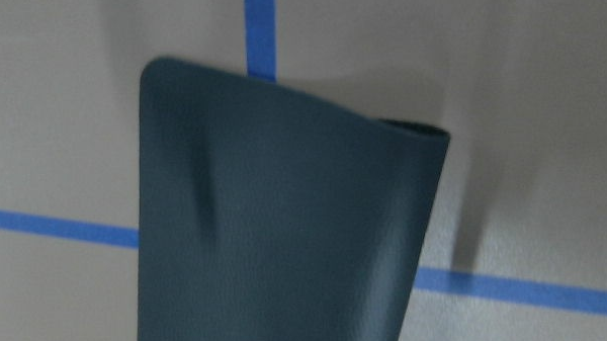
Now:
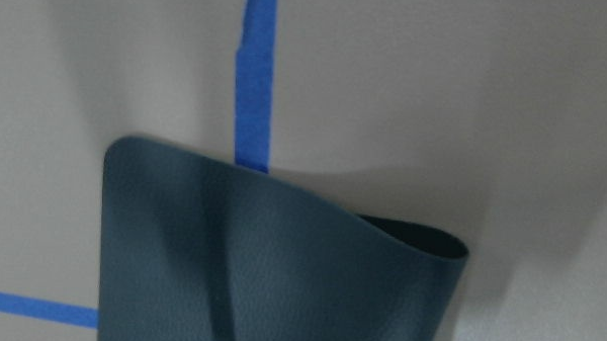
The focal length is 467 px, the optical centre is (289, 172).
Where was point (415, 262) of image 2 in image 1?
[403, 144]
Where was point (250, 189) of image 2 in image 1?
[260, 95]
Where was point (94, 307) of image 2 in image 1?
[136, 226]
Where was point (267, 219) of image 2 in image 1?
[276, 121]
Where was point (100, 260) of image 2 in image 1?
[139, 178]
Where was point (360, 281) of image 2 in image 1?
[358, 170]
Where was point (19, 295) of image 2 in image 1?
[73, 220]
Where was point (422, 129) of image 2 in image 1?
[405, 27]
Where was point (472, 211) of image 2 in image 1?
[458, 105]
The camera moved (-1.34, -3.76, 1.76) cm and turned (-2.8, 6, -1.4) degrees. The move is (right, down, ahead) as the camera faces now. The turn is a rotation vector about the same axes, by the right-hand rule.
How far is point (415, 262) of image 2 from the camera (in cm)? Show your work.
Match in image 1: (403, 144)
Lens distortion: small
Corrected for the turn = (403, 144) rotated by (2.8, -6, 1.4) degrees = (354, 124)
Shift in y = 124 - 262 = -138 px
Pixels from centre = 124 - 172 = -48 px
Depth = (focal length · move down - pixels from centre · move ahead) / shift = (467 · (-3.76) - (-48) · 1.76) / (-138) = (-1755.92 - (-84.48)) / (-138) = -1671.44 / (-138) = 12.1 cm
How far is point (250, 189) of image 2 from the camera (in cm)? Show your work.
Match in image 1: (260, 95)
Lens distortion: small
Corrected for the turn = (260, 95) rotated by (2.8, -6, 1.4) degrees = (212, 69)
Shift in y = 69 - 189 = -120 px
Pixels from centre = 69 - 172 = -103 px
Depth = (focal length · move down - pixels from centre · move ahead) / shift = (467 · (-3.76) - (-103) · 1.76) / (-120) = (-1755.92 - (-181.28)) / (-120) = -1574.64 / (-120) = 13.1 cm
